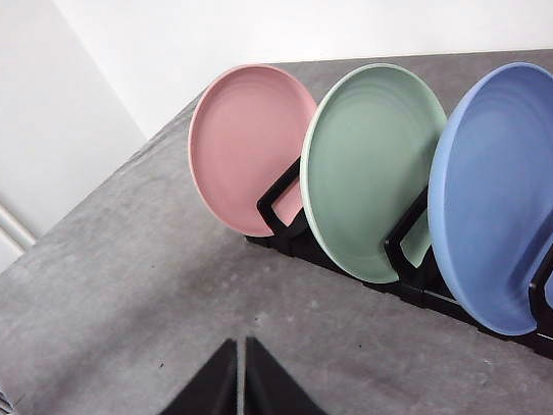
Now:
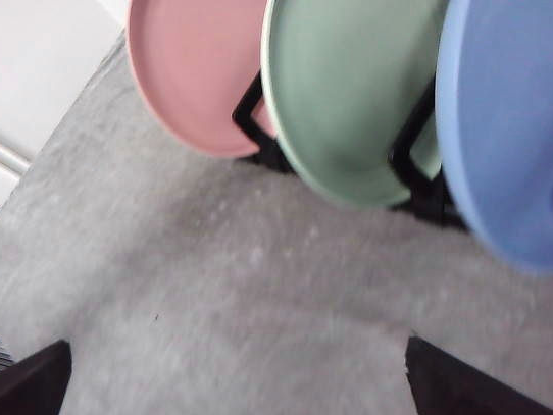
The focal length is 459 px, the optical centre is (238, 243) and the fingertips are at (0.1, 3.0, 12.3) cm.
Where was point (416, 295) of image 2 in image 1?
[399, 358]
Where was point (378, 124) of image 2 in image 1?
[376, 222]
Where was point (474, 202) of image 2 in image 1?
[457, 277]
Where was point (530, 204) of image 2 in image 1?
[492, 286]
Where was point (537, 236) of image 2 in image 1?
[497, 308]
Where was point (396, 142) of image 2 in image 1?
[390, 235]
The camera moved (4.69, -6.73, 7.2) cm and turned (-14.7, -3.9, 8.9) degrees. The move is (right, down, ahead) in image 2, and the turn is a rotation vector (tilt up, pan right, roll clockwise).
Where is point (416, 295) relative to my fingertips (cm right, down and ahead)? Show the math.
Match in image 1: (399, 358)
Lens distortion: small
Corrected for the turn = (399, 358) rotated by (14.7, 3.9, -8.9) degrees = (438, 211)
Parallax in y = 211 - 295 = -84 px
Pixels from centre = 211 - 243 = -32 px
Depth = (focal length * move down - pixels from centre * move ahead) / parallax = (459 * (-6.73) - (-32) * 7.2) / (-84) = (-3089.07 - (-230.4)) / (-84) = -2858.67 / (-84) = 34.0 cm
Right of the camera = (x - centre x) * depth / focal length = (416 - 238) * 34.0 / 459 = 13.2 cm
Down from the camera = (y - centre y) * depth / focal length = (295 - 243) * 34.0 / 459 = 3.9 cm
From the fingertips = (right, down, depth) - fingertips = (13.2, 3.9, 34.0) - (0.1, 3.0, 12.3) = (13.1, 0.9, 21.7) cm
Would the fingertips close on that exact spot? no
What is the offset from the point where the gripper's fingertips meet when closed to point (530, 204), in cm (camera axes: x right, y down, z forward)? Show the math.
Match in image 1: (492, 286)
Lens distortion: small
Corrected for the turn = (492, 286) rotated by (14.7, 3.9, -8.9) degrees = (535, 122)
Parallax in y = 122 - 204 = -82 px
Pixels from centre = 122 - 243 = -121 px
Depth = (focal length * move down - pixels from centre * move ahead) / parallax = (459 * (-6.73) - (-121) * 7.2) / (-82) = (-3089.07 - (-871.2)) / (-82) = -2217.87 / (-82) = 27.0 cm
Right of the camera = (x - centre x) * depth / focal length = (530 - 238) * 27.0 / 459 = 17.2 cm
Down from the camera = (y - centre y) * depth / focal length = (204 - 243) * 27.0 / 459 = -2.3 cm
From the fingertips = (right, down, depth) - fingertips = (17.2, -2.3, 27.0) - (0.1, 3.0, 12.3) = (17.1, -5.3, 14.7) cm
Would the fingertips close on that exact spot? no
